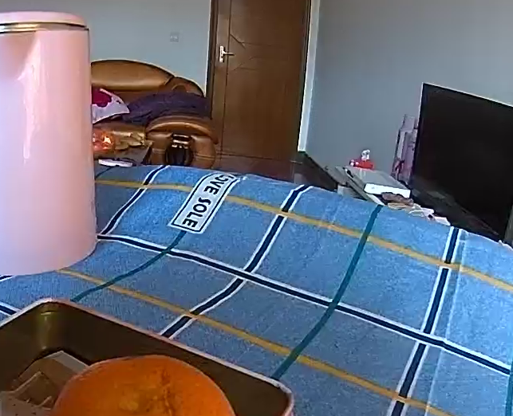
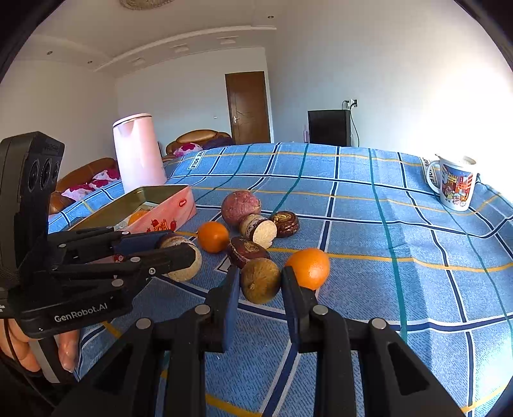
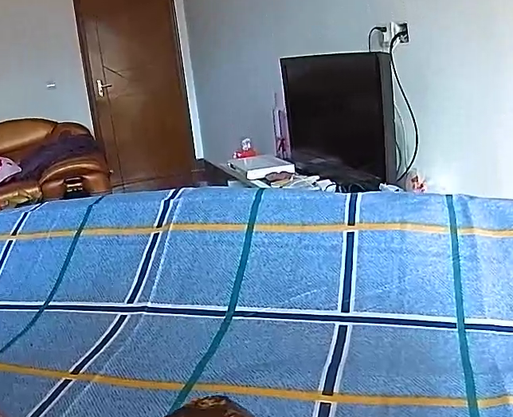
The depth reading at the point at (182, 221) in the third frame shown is 0.4 m.
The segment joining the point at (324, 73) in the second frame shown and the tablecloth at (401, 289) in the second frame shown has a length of 2.3 m.
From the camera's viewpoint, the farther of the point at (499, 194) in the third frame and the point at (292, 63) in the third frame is the point at (292, 63) in the third frame.
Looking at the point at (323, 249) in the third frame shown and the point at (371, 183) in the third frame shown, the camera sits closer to the point at (323, 249) in the third frame shown.
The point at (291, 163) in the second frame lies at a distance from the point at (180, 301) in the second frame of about 0.4 m.
